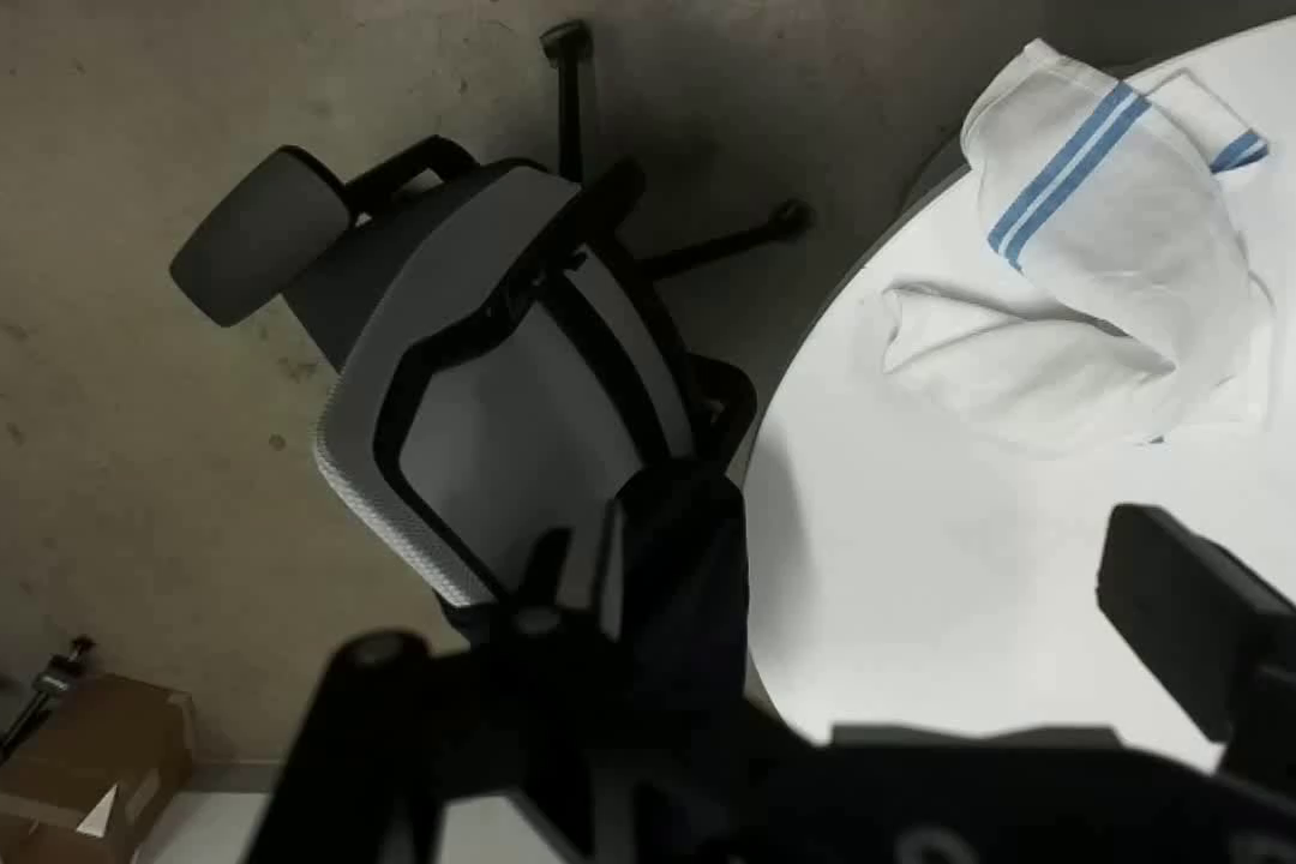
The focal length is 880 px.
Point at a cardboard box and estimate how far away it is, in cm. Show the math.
Location: (93, 768)
Edge pixels: (31, 733), (157, 821)
Span in pixels = √((157 − 31)² + (821 − 733)²) = 154 px
Real span ≈ 41.7 cm
Depth = focal length × real span ÷ span in pixels = 880 × 41.7 ÷ 154 = 238.3 cm
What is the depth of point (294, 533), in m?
2.019
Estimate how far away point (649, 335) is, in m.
1.012
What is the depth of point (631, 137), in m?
1.427
